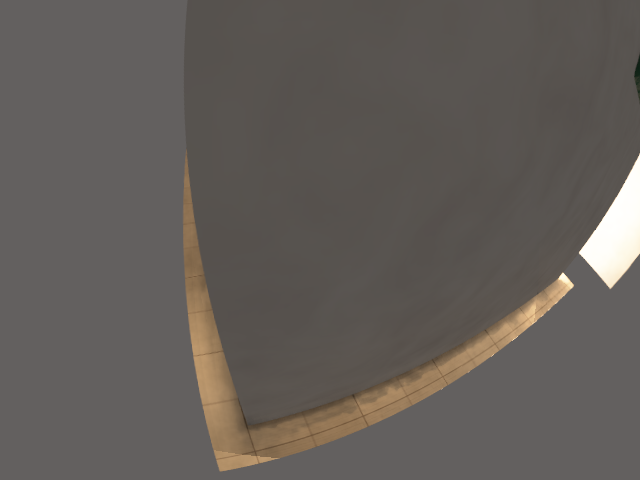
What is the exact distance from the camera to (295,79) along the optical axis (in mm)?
296

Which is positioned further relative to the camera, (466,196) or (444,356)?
(444,356)

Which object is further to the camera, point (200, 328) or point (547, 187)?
point (200, 328)

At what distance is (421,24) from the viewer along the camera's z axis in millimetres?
285

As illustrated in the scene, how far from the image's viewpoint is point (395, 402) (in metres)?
1.642

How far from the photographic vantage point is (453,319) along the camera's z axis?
1.318 metres

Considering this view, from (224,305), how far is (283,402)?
0.954 metres

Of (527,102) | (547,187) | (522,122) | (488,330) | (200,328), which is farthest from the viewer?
(488,330)

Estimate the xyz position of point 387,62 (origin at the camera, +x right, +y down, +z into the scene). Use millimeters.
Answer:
(91, -238, 316)

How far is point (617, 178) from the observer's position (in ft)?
4.725

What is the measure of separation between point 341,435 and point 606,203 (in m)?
3.228

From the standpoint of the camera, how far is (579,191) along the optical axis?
1.011m

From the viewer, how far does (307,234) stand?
48.4 cm

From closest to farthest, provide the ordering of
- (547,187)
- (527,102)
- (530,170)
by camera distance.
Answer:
(527,102)
(530,170)
(547,187)

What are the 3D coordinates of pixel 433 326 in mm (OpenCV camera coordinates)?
(548, 418, 1230)

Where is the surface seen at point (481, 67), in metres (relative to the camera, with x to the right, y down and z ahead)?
(0.278, -0.297, 0.361)

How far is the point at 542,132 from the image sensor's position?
0.548m

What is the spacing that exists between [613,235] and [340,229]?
5.754m

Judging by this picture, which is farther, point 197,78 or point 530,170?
point 530,170

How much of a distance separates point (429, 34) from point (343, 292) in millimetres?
563

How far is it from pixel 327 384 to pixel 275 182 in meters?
1.151

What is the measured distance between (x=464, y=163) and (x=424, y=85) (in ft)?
0.730

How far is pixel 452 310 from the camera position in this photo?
1.185 meters
